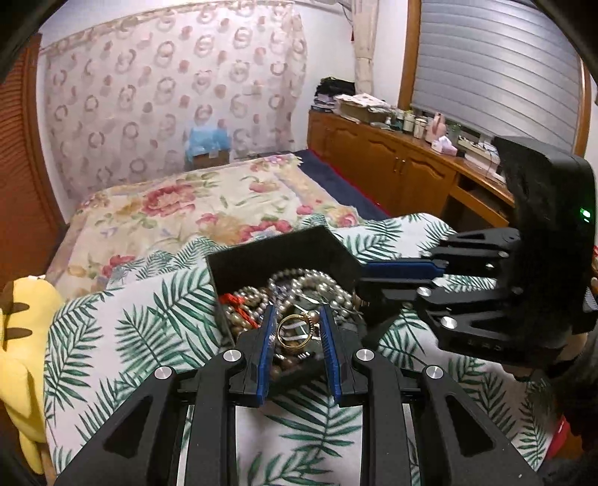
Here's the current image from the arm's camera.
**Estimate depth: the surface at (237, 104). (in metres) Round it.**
1.60

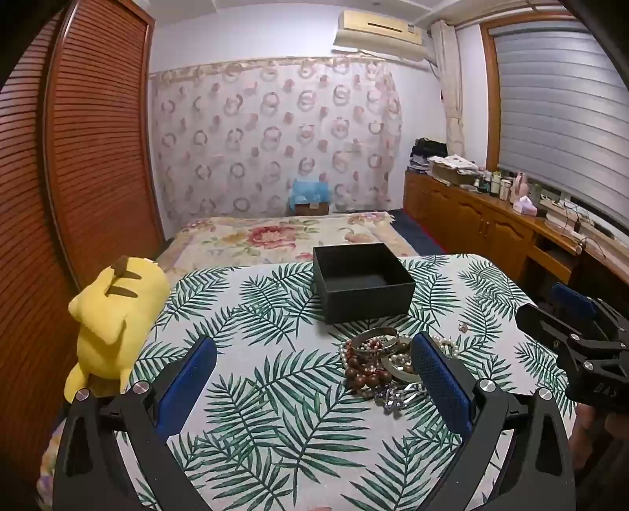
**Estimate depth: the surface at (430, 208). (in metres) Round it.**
1.91

